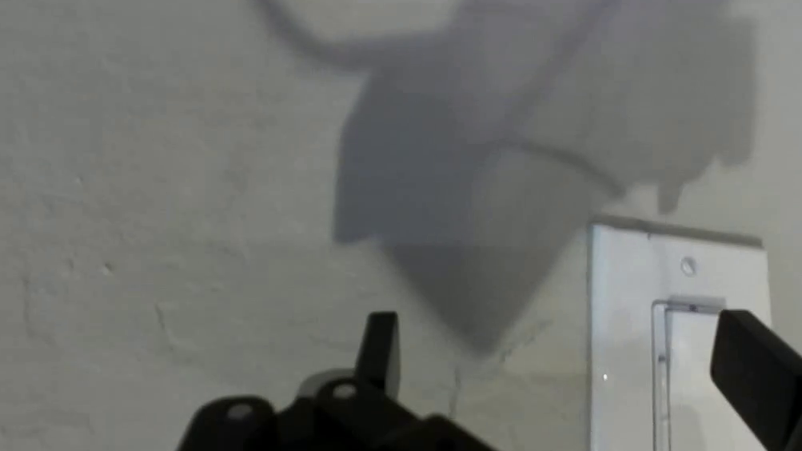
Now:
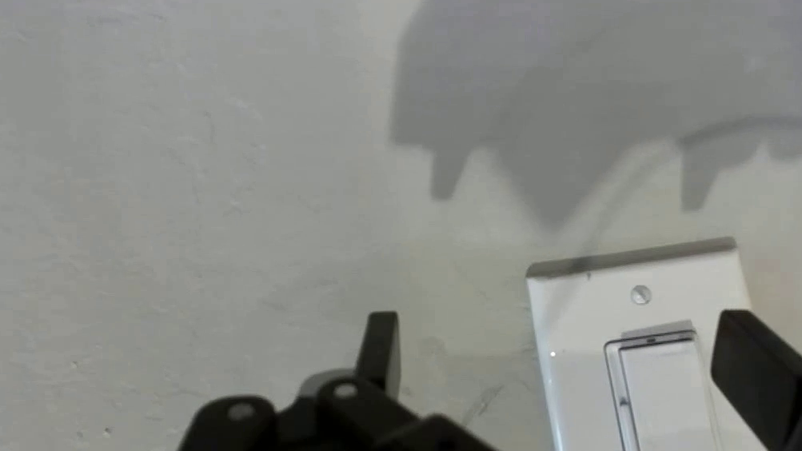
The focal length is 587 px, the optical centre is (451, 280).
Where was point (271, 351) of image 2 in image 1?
[324, 229]
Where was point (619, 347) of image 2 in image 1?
[665, 308]
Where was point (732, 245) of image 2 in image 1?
[760, 244]
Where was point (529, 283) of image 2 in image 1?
[595, 228]
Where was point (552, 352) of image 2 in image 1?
[605, 300]
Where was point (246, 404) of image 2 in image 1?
on the gripper
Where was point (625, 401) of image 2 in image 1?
[664, 358]
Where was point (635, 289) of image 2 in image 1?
[685, 259]
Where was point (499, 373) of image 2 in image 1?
[551, 308]
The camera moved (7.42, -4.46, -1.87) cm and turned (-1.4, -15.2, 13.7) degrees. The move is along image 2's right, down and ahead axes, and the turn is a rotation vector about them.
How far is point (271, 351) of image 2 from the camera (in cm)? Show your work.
In image 1: (324, 229)
Lens distortion: small
Corrected for the turn = (324, 229) rotated by (1.4, 15.2, -13.7) degrees = (470, 228)
Parallax in x = 470 - 271 = 199 px
Pixels from centre = 470 - 451 = 19 px
Depth = (focal length * move right - pixels from centre * move ahead) / parallax = (587 * 7.42 - 19 * (-1.87)) / 199 = (4355.54 - (-35.53)) / 199 = 4391.07 / 199 = 22.1 cm
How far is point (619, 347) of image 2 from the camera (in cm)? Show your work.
In image 1: (665, 308)
Lens distortion: small
Corrected for the turn = (665, 308) rotated by (1.4, 15.2, -13.7) degrees = (863, 217)
Parallax in x = 863 - 619 = 244 px
Pixels from centre = 863 - 451 = 412 px
Depth = (focal length * move right - pixels from centre * move ahead) / parallax = (587 * 7.42 - 412 * (-1.87)) / 244 = (4355.54 - (-770.44)) / 244 = 5125.98 / 244 = 21.0 cm
